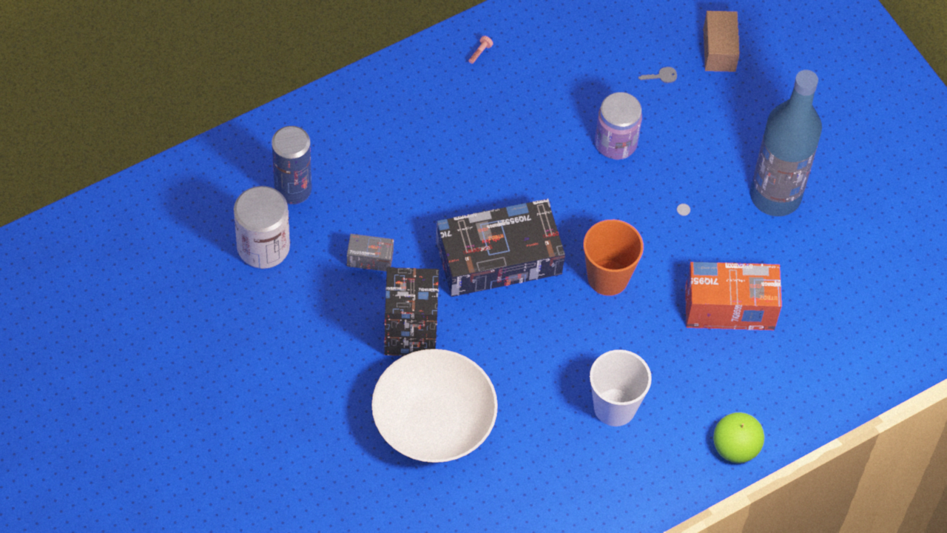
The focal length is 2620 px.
the cup at column 611, row 255 camera range (cm) = 369
depth to the bottle at column 787, row 150 (cm) = 359
the bowl at column 434, row 406 camera range (cm) = 358
camera depth of the bolt at column 484, row 44 (cm) = 385
the spot at pixel column 490, row 423 range from camera (cm) = 352
the spot at pixel column 503, row 510 depth estimate (cm) = 351
the spot at pixel column 419, row 357 range from camera (cm) = 357
depth reading for the spot at pixel column 260, row 95 (cm) = 460
